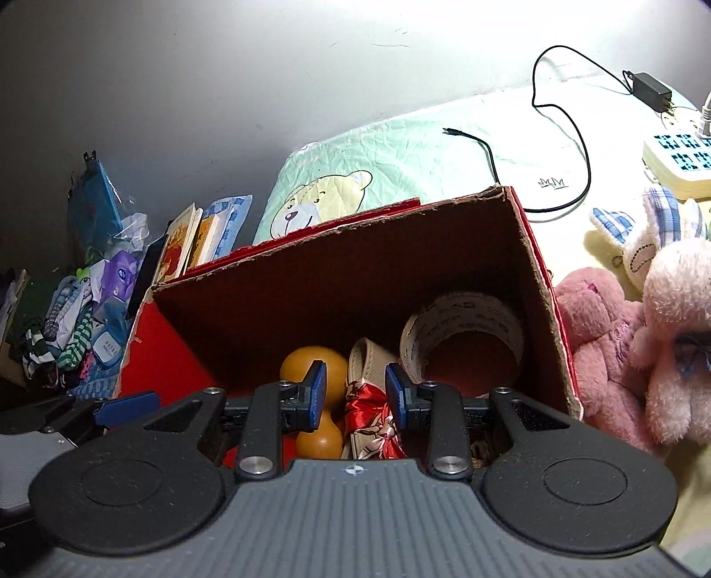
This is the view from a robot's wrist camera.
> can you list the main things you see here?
there's an open red cardboard box with a gourd-shaped orange object, a ribbon and a roll of tape in it, plus a black cable and adapter, a power strip, plush toys, a cloth with a bear on it, some books and a pile of socks.
> Compare the depth of point (326, 146) and the gourd at (295, 364); which is closer to the camera? Reply in plain English.
Of point (326, 146) and the gourd at (295, 364), nearest the camera position is the gourd at (295, 364).
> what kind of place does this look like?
it looks like a bedroom, with a bed or similar soft surface up against a plain pale wall.
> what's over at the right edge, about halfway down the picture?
those are fluffy pink stuffed toys sitting next to each other.
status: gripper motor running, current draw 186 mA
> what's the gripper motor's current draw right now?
186 mA
